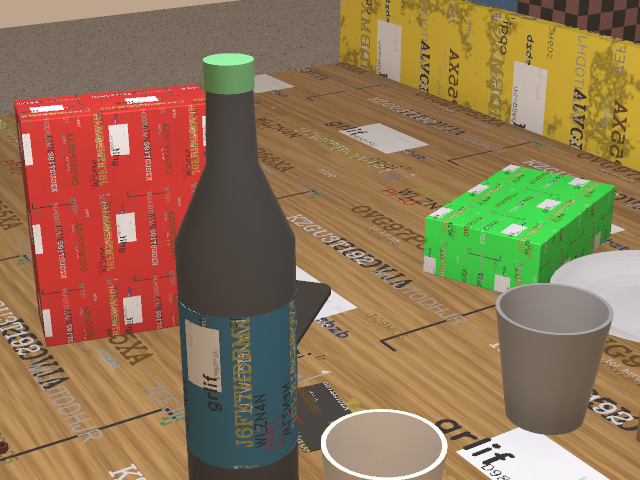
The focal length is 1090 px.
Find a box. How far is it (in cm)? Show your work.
Pixel: (109, 205)
Edges: (108, 92), (137, 332)
Apparent size = √((137 − 108)² + (332 − 92)²) = 242 px
Real size ≈ 21.1 cm
Distance = focal length × real size ÷ apparent size = 1090 × 21.1 ÷ 242 = 95.0 cm
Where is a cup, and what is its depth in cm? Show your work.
Pixel: (550, 360)
Edges: (554, 283), (554, 434)
Apparent size = 434 − 283 = 151 px
Real size ≈ 11.6 cm
Distance = focal length × real size ÷ apparent size = 1090 × 11.6 ÷ 151 = 83.7 cm
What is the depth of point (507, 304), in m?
0.829
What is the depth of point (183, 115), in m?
0.902
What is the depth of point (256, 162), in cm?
65.7
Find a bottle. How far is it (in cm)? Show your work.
Pixel: (237, 298)
Edges: (176, 267), (295, 265)
Apparent size = √((295 − 176)² + (267 − 265)²) = 119 px
Real size ≈ 7.4 cm
Distance = focal length × real size ÷ apparent size = 1090 × 7.4 ÷ 119 = 67.8 cm
